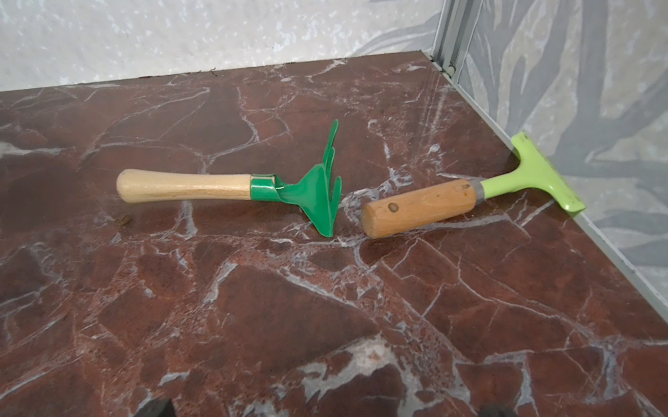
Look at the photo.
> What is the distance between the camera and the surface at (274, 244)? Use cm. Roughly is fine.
22 centimetres
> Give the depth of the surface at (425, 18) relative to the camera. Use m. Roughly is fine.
0.43 metres
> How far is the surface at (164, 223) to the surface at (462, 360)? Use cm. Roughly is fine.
21 centimetres
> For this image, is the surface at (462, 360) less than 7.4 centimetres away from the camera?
No
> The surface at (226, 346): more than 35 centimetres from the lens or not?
No
